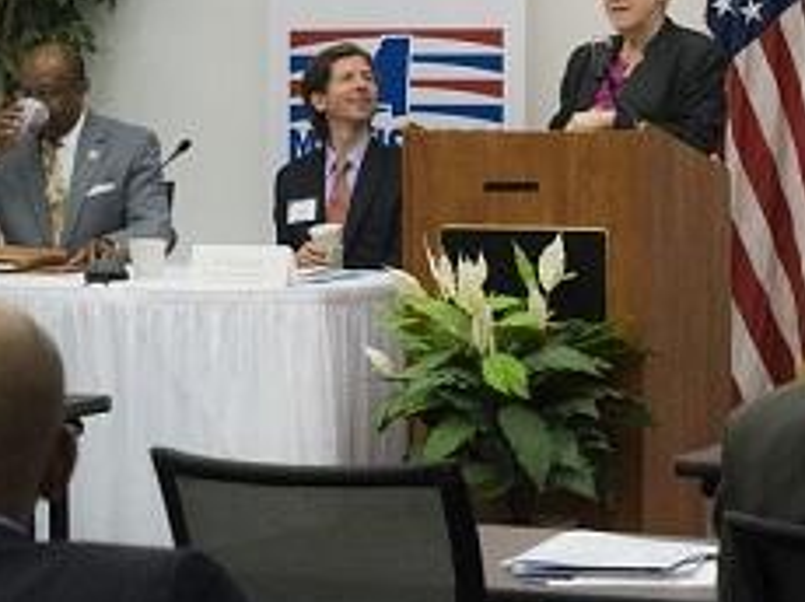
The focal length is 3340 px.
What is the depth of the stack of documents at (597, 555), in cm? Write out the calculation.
Endpoints: (515, 554), (714, 555)
Actual size ≈ 26.8 cm
Apparent size = √((714 − 515)² + (555 − 554)²) = 199 px
Depth = focal length × actual size ÷ apparent size = 3340 × 26.8 ÷ 199 = 449.8 cm
